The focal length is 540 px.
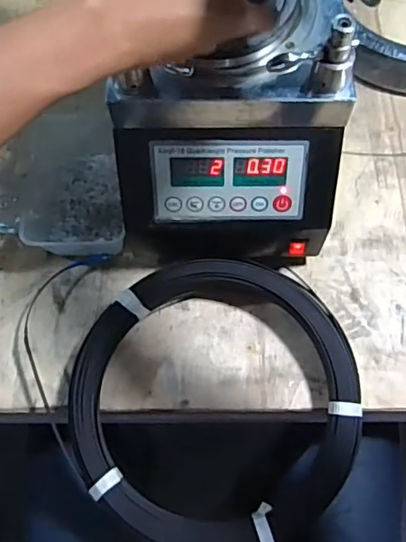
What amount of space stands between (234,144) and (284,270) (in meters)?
0.190

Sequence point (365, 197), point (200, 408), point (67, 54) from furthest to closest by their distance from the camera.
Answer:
point (365, 197) > point (200, 408) > point (67, 54)

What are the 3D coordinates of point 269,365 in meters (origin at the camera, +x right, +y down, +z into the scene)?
(0.076, 0.108, 0.618)

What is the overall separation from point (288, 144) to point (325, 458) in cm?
32.5

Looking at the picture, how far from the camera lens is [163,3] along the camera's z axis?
0.339 metres

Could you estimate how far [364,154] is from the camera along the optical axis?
71.7 centimetres

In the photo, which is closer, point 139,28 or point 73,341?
point 139,28

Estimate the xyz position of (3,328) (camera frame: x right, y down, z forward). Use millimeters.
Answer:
(-231, 66, 638)

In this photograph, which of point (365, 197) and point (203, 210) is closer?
point (203, 210)

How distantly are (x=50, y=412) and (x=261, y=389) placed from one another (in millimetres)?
229

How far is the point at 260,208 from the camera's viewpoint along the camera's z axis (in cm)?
55.2

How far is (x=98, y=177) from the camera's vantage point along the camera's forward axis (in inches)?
27.45

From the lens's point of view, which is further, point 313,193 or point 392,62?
point 392,62

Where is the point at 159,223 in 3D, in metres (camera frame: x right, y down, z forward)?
(-0.045, -0.050, 0.565)

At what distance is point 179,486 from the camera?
4.286ft

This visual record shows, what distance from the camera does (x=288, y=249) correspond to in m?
0.614

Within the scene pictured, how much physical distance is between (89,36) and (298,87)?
21.5cm

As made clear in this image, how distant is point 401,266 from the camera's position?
65.6 cm

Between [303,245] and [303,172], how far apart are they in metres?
0.106

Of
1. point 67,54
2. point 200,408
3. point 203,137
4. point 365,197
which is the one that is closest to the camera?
point 67,54

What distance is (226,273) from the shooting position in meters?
0.620

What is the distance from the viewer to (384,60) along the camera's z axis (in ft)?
2.321

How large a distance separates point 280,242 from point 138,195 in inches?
6.83
